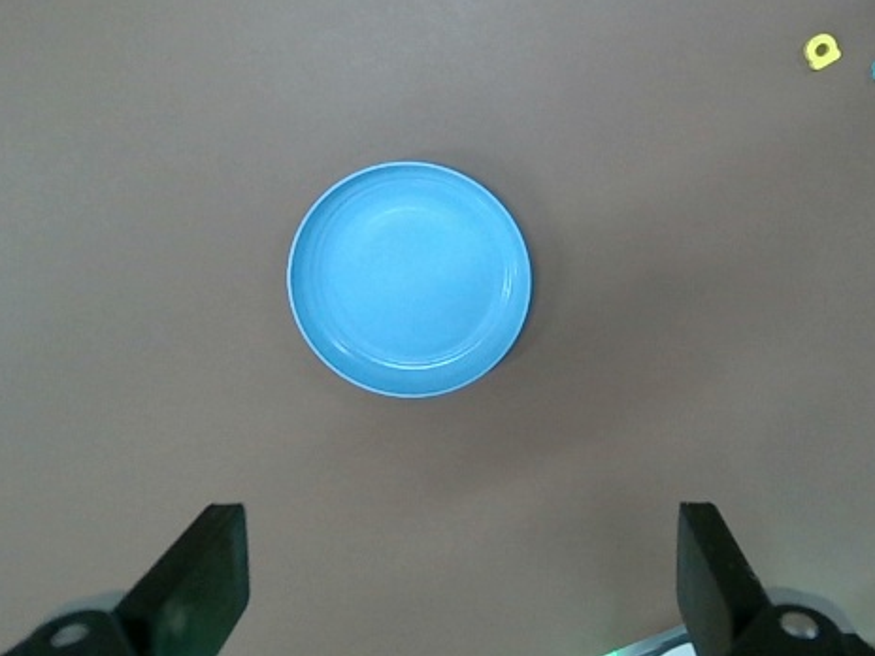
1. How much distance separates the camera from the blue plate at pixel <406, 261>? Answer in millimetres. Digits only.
610
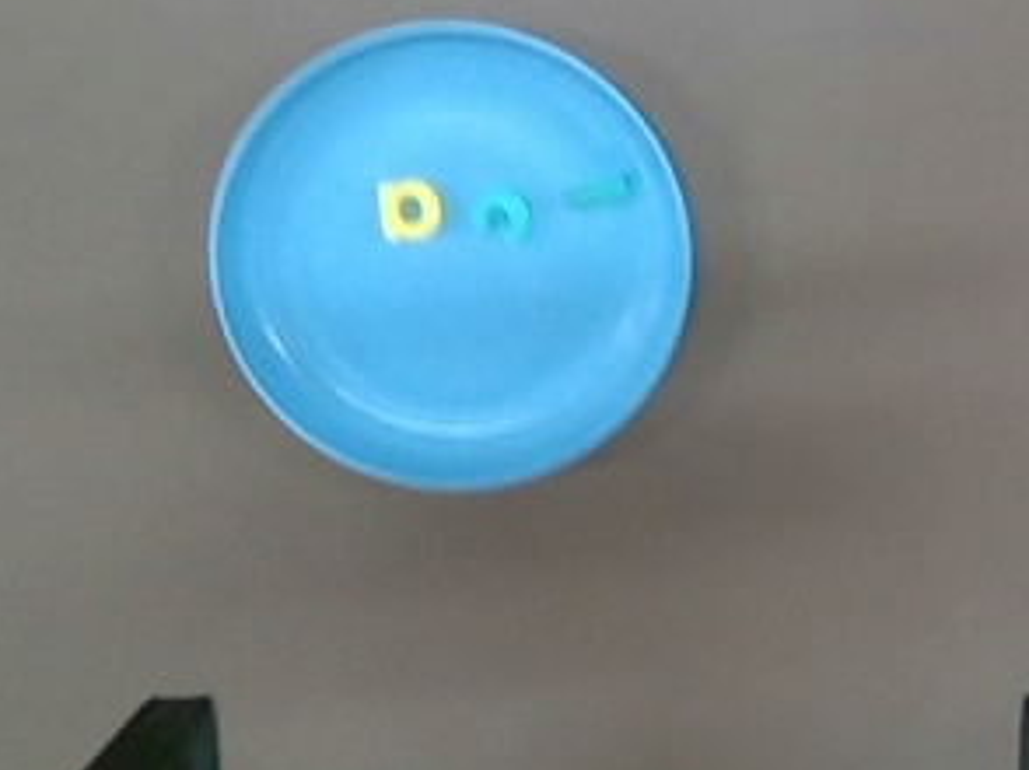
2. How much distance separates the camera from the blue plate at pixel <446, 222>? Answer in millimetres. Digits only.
578
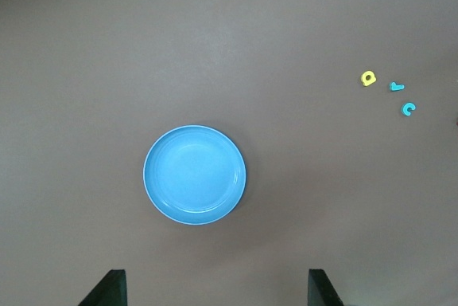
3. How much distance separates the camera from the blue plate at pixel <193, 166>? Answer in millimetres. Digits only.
611
